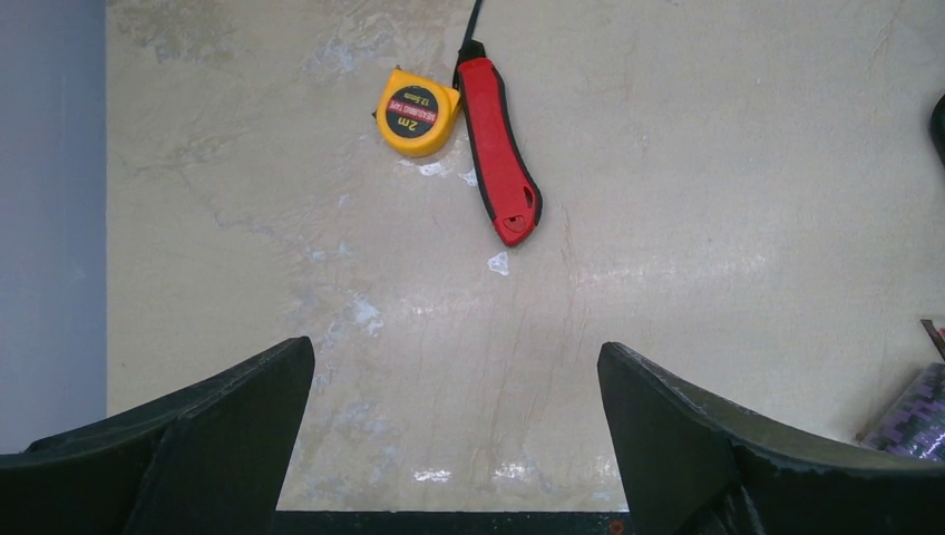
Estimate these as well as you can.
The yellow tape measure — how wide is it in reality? 0.058 metres
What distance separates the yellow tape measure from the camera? 0.354 metres
